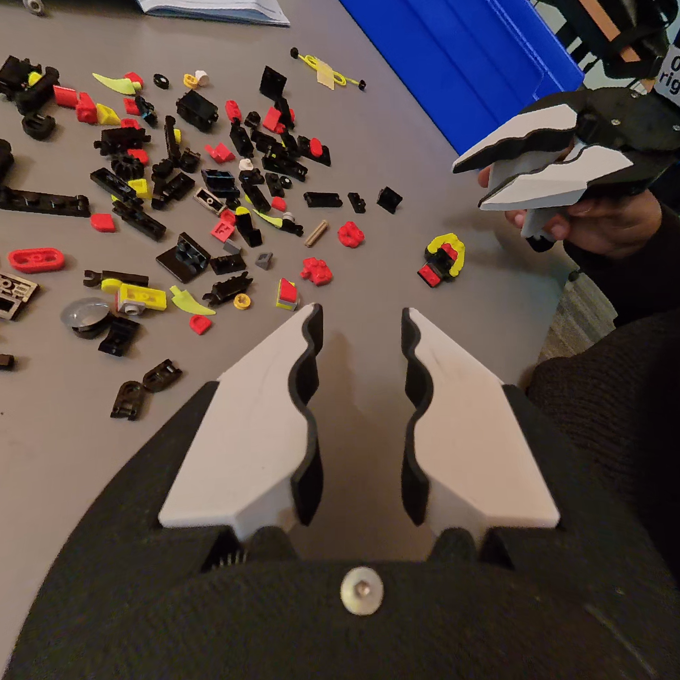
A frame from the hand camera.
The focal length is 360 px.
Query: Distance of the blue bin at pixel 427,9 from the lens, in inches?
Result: 13.5 in
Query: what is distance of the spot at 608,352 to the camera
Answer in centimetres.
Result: 24.5 cm
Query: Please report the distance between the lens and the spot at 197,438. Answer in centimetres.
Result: 8.0 cm
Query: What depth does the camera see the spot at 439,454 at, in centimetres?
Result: 7.3 cm
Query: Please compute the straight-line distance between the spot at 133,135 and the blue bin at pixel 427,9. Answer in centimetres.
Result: 32.2 cm
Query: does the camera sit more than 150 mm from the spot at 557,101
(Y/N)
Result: Y
